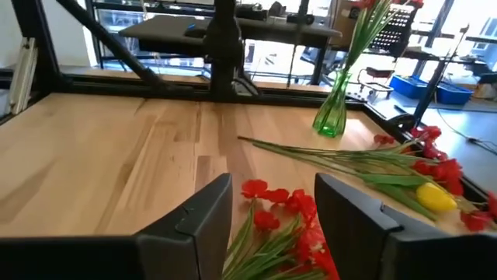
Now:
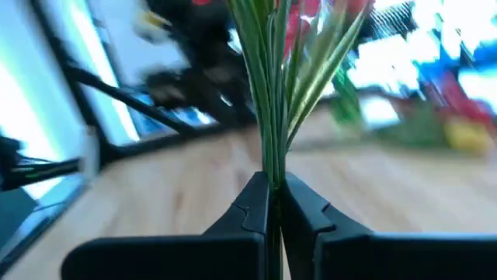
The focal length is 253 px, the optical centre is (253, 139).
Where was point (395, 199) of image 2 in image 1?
hidden
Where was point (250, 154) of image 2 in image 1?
[219, 138]
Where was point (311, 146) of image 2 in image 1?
[283, 149]
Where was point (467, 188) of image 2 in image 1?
hidden
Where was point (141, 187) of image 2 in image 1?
[81, 136]
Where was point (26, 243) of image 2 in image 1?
out of view
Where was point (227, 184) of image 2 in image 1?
[183, 167]
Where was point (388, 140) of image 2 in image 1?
[360, 170]
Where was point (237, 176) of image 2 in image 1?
[197, 160]
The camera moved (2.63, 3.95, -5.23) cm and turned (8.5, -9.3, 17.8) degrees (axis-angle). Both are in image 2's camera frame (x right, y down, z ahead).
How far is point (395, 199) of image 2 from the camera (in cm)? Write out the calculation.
In image 1: hidden, so can't triangulate
Estimated depth ≈ 29.4 cm
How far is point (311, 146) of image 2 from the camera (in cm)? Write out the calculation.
In image 1: (283, 149)
Lens distortion: small
With the camera's turn undone = (283, 149) rotated by (-8.5, 9.3, -17.8) degrees = (334, 171)
Shift in y = 171 - 146 = 25 px
Pixels from centre = 171 - 139 = 32 px
Depth = (focal length × move down - pixels from centre × move ahead) / shift = (253 × 3.95 - 32 × (-5.23)) / 25 = (999.35 - (-167.36)) / 25 = 1166.71 / 25 = 46.7 cm
